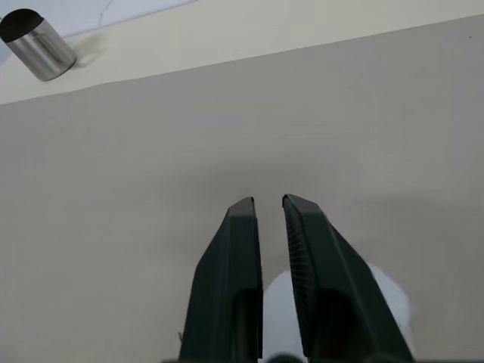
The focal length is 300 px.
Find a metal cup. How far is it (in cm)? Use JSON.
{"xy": [38, 45], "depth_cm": 39.4}
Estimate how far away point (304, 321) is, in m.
0.070
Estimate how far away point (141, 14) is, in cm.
45.6
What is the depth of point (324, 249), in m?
0.067
